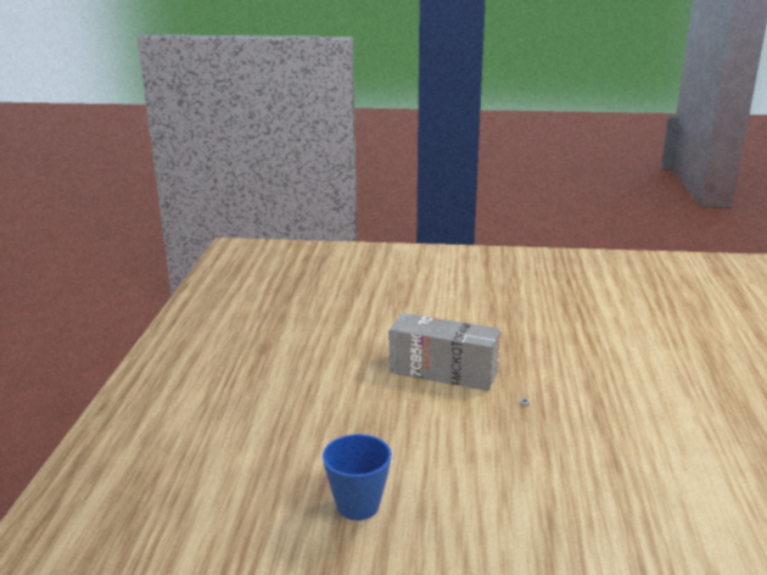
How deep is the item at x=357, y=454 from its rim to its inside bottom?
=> 5 cm
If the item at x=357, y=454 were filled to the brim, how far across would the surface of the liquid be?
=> 6 cm
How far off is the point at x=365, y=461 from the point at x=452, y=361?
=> 21 cm
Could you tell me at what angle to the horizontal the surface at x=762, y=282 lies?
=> 0 degrees
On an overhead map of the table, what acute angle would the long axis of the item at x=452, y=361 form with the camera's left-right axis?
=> 20 degrees
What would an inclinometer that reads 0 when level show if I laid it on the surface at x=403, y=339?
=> 89 degrees
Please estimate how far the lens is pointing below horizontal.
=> 25 degrees
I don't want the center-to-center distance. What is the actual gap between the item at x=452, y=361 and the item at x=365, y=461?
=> 20 cm
